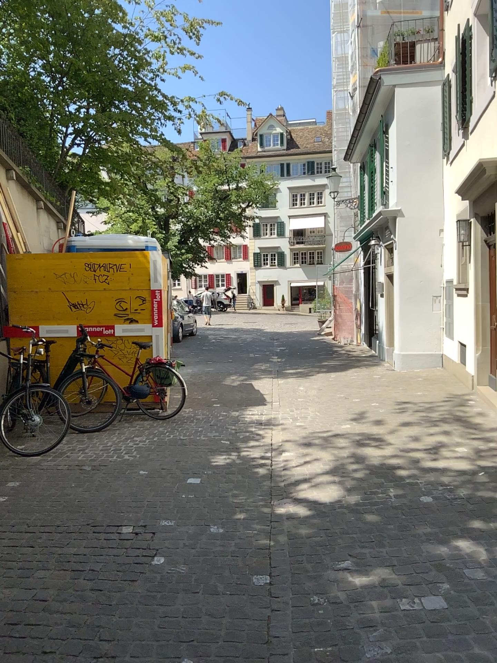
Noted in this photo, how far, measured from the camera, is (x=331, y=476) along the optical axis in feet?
14.9

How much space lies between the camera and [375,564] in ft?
10.1

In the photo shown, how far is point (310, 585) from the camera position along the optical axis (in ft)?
9.63

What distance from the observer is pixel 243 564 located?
10.5ft

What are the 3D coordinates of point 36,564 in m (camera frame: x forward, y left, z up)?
(3.19, 1.22, -1.35)

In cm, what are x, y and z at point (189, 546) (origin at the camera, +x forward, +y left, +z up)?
(342, 37, -134)

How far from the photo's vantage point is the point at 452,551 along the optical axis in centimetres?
316

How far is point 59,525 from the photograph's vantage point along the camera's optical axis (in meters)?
3.71

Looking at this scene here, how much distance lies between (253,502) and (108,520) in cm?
104

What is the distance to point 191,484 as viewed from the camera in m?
4.49

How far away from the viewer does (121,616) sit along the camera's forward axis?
8.82 feet

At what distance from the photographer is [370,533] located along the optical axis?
347cm

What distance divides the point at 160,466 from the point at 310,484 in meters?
1.37

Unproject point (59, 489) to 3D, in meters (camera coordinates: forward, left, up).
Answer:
(4.36, 1.49, -1.25)
